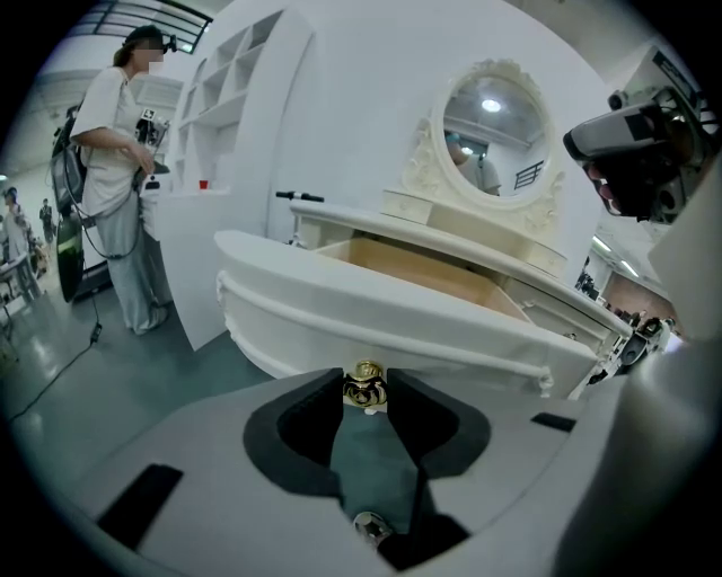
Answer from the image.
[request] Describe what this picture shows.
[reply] A gripper is at the handle of an open drawer in a white dressing table with an ornate oval mirror, while a person in a cap and light clothes stands to the left near a white shelf unit.
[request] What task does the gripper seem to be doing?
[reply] Opening or closing a drawer
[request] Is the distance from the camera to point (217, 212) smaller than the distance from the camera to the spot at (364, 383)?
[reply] No
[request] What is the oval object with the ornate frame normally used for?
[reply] It is a mirror, used for looking at your own reflection.
